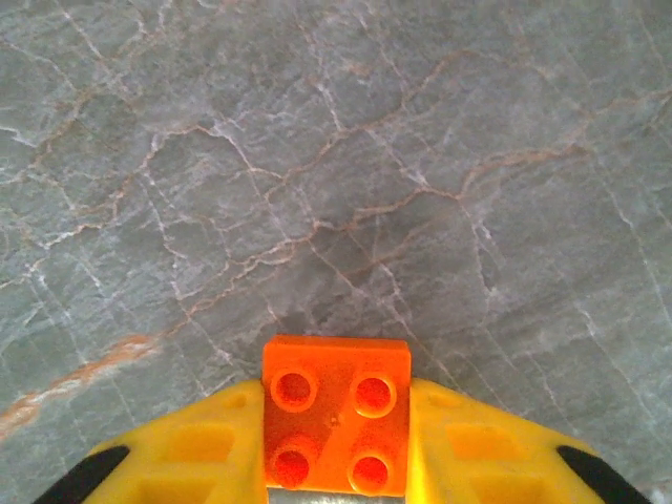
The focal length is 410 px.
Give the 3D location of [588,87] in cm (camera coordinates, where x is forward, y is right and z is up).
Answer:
(9.2, 5.6, 3.7)

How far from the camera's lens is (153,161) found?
0.099 m

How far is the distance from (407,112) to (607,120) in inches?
1.78

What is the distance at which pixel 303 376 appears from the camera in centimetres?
8.4

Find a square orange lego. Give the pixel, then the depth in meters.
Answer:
(336,412), 0.085 meters

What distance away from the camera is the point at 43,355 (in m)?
0.101

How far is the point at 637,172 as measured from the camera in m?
0.092

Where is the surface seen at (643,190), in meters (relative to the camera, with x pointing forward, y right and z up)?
(0.092, 0.069, 0.013)

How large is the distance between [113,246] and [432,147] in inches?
3.15

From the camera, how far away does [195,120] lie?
0.098 m

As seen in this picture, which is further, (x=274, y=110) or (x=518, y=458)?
(x=274, y=110)

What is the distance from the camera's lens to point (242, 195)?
3.84 inches

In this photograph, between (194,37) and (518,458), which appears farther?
(194,37)

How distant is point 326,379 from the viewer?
0.281 ft

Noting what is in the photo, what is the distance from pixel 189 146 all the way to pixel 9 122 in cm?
4.6

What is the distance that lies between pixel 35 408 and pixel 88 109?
7.5 centimetres

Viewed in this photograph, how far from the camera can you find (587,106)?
9.3 centimetres
